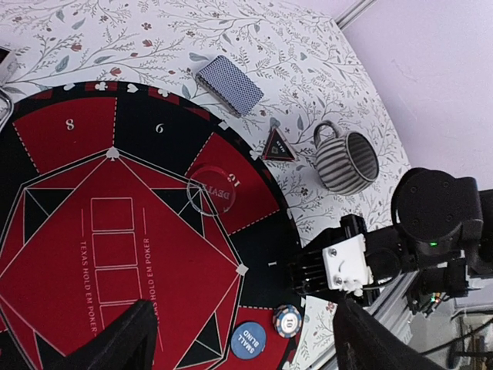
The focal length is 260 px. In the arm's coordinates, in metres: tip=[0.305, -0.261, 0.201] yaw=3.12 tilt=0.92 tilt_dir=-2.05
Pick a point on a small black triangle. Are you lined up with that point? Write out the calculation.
Small black triangle: pixel (278, 149)
Spot straight below the gripper: (153, 286)
Offset right in the picture ~ 0.161 m
Offset up in the picture ~ 0.194 m
Picture right, in the arm's axes = (cos(yaw), sin(yaw)) = (cos(3.12), sin(3.12)) = (-1.000, 0.022)
Picture up, in the arm's axes = (-sin(yaw), cos(yaw)) = (-0.022, -1.000)
Move = offset right * picture right + offset up * picture up = 0.161 * (-1.000, 0.022) + 0.194 * (-0.022, -1.000) = (-0.165, -0.190) m
Target = tip + move = (0.305, -0.261) + (-0.165, -0.190) = (0.140, -0.451) m
Length of the move = sqrt((-0.165)**2 + (-0.190)**2) = 0.252 m
Lined up (within 0.02 m)? 0.252 >= 0.02, so no
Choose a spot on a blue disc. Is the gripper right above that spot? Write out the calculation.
Blue disc: pixel (249, 339)
Spot straight below the gripper: (153, 286)
Offset right in the picture ~ 0.113 m
Offset up in the picture ~ -0.065 m
Picture right, in the arm's axes = (cos(yaw), sin(yaw)) = (cos(3.12), sin(3.12)) = (-1.000, 0.022)
Picture up, in the arm's axes = (-sin(yaw), cos(yaw)) = (-0.022, -1.000)
Move = offset right * picture right + offset up * picture up = 0.113 * (-1.000, 0.022) + (-0.065) * (-0.022, -1.000) = (-0.112, 0.067) m
Target = tip + move = (0.305, -0.261) + (-0.112, 0.067) = (0.193, -0.194) m
Length of the move = sqrt((-0.112)**2 + 0.067**2) = 0.131 m
Lined up (within 0.02 m)? 0.131 >= 0.02, so no
